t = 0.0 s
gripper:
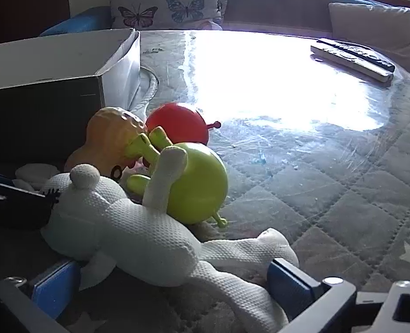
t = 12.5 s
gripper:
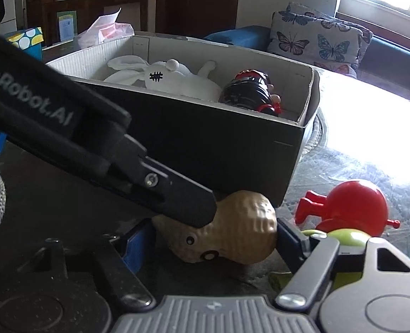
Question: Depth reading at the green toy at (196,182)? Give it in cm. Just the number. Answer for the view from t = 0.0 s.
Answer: 17.9

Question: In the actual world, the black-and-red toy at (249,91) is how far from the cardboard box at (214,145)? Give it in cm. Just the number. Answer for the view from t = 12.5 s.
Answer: 9.1

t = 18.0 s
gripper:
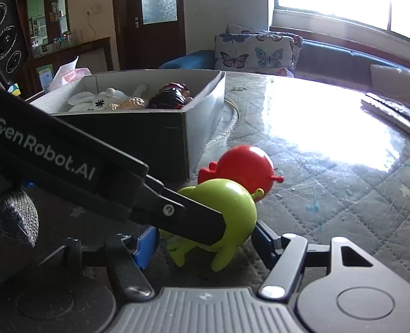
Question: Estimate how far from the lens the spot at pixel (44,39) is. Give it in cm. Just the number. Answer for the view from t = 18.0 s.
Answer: 307.7

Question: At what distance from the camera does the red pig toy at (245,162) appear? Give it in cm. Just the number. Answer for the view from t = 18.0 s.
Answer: 17.5

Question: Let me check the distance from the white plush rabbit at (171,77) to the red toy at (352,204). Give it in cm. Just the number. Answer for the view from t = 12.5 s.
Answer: 23.6

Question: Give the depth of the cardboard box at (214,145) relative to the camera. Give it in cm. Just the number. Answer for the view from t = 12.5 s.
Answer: 18.7

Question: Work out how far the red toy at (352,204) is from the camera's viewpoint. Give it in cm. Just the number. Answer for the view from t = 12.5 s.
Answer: 15.0

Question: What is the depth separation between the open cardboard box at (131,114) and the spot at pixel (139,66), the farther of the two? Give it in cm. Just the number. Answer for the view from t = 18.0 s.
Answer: 221.9

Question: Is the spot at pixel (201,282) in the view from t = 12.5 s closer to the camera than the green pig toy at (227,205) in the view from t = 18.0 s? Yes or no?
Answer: No.

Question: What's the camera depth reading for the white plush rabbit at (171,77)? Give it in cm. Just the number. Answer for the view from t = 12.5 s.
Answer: 29.6

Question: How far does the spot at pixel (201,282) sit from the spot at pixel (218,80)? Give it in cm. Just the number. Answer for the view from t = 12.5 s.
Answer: 27.6

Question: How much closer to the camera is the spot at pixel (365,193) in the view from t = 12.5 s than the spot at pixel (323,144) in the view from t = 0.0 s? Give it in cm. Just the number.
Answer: 14.7

